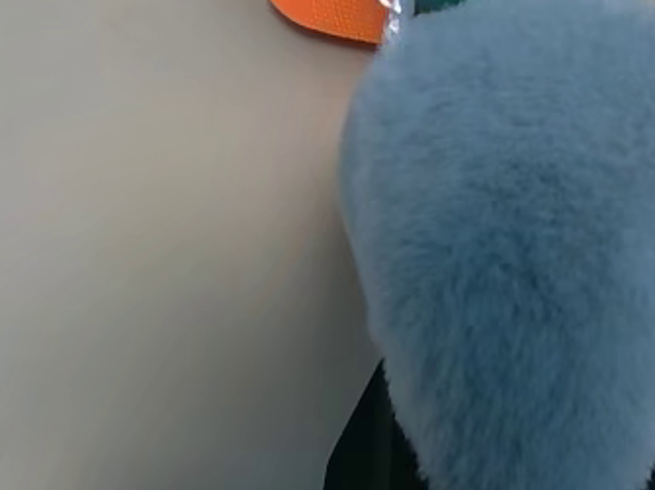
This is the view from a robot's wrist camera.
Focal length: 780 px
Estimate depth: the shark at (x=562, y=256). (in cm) 7.5 cm.
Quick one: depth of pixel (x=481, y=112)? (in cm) 8.2 cm.
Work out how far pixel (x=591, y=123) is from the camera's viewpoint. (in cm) 7.8 cm.
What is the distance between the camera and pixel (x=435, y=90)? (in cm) 8.6 cm.
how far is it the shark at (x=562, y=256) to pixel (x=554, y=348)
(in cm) 0.9 cm.
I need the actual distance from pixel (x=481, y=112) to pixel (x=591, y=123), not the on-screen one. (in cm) 1.2 cm.
